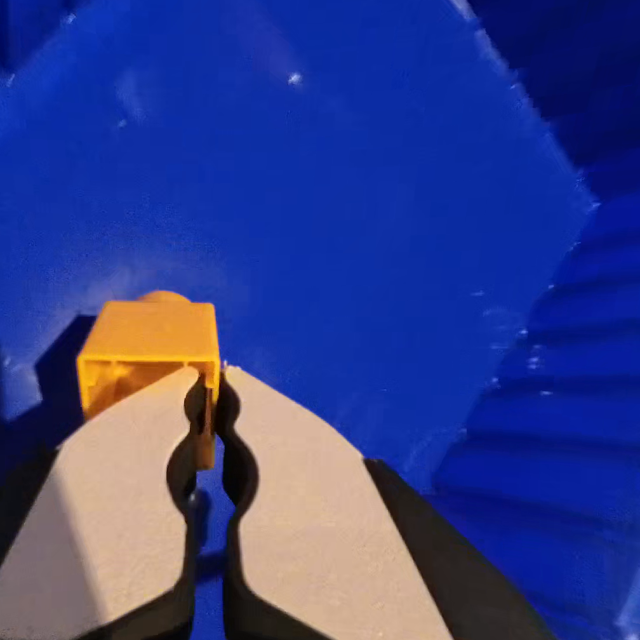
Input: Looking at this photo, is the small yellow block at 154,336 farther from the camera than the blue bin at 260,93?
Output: no
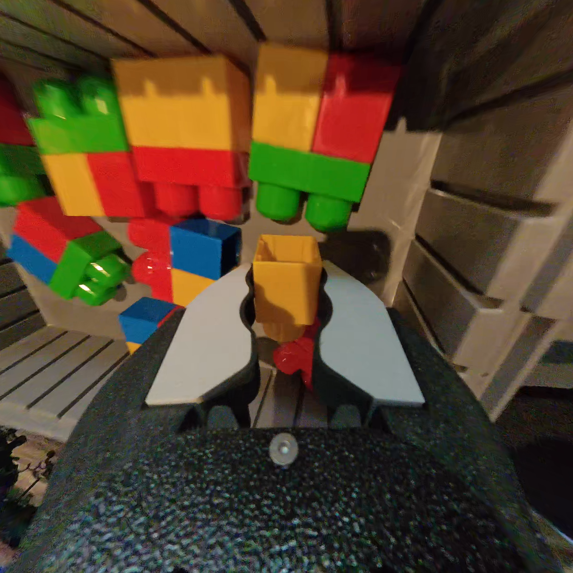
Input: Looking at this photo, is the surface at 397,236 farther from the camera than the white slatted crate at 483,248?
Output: yes
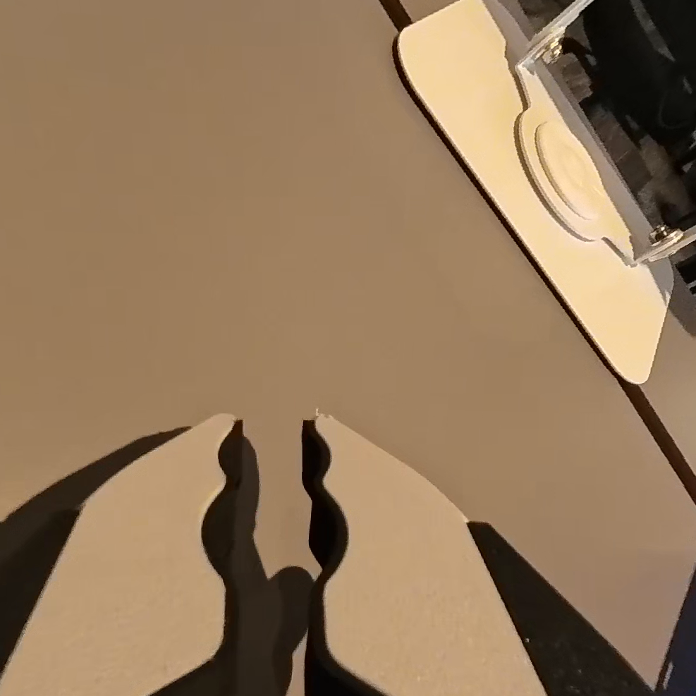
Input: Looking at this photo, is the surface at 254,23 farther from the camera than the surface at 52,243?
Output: yes
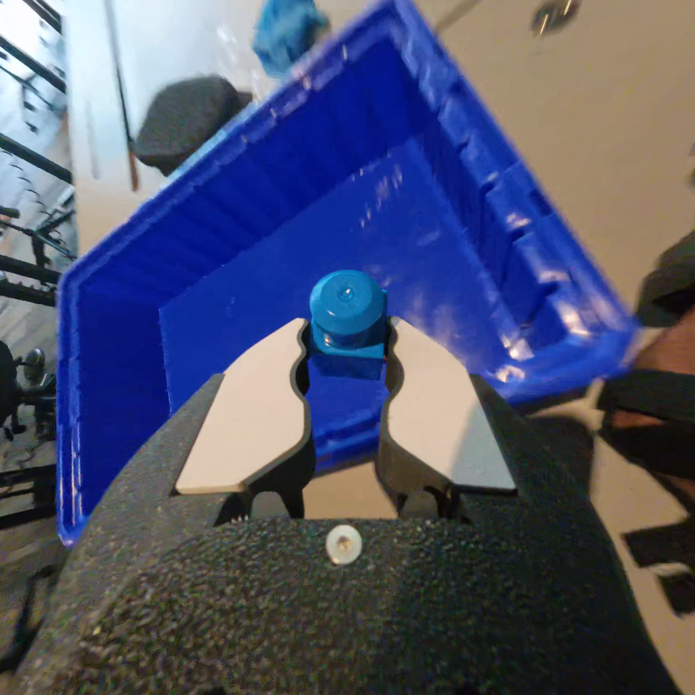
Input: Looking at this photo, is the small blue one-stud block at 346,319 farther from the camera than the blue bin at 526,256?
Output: no
